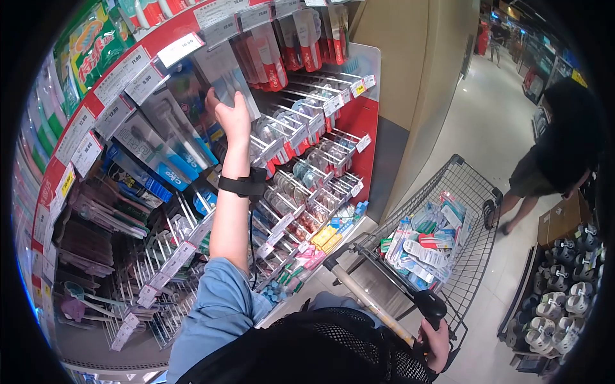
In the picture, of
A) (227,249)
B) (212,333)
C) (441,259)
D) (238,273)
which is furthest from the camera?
(441,259)

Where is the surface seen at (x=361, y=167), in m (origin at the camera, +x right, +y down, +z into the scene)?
(0.268, -0.162, 1.030)

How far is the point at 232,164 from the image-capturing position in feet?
1.032

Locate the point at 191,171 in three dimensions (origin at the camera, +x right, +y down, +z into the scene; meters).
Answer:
(-0.262, -0.058, 0.368)

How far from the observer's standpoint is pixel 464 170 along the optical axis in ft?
2.613

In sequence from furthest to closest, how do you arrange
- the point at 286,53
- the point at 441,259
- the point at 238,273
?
the point at 441,259, the point at 286,53, the point at 238,273

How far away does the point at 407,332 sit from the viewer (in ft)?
1.231

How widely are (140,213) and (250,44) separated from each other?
0.474 m

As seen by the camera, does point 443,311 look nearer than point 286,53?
Yes

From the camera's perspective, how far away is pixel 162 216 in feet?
1.543

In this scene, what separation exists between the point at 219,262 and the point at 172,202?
1.196 feet

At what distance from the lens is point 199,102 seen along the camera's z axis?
0.305 meters

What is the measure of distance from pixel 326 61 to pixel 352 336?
0.697 metres

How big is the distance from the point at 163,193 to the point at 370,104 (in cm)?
70.4

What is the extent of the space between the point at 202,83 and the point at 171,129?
0.346 ft

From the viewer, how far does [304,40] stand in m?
0.400

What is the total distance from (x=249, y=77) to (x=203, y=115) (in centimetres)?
19.3

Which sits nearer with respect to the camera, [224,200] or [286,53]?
[224,200]

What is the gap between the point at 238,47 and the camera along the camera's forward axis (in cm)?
34.6

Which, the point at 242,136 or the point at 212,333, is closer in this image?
the point at 212,333

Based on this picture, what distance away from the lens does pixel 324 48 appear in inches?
18.41

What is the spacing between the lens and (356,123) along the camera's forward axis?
79.2 centimetres

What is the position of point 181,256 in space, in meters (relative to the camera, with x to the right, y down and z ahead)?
(-0.309, 0.138, 0.376)
